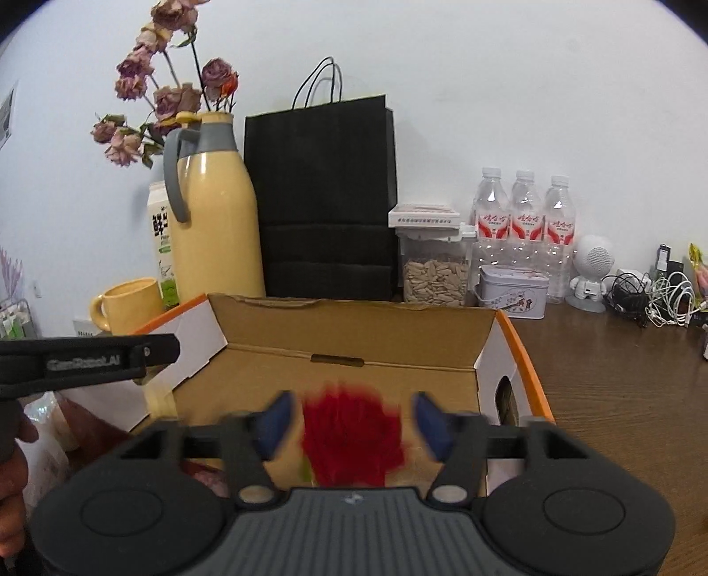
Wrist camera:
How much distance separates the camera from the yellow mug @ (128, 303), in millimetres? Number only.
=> 382
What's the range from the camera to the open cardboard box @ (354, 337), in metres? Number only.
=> 0.342
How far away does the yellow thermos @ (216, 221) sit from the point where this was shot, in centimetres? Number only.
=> 39.7
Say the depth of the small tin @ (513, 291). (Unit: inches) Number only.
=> 17.6
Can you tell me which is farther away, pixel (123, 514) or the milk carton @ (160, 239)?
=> milk carton @ (160, 239)
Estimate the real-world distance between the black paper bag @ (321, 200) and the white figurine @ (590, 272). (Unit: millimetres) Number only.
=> 483
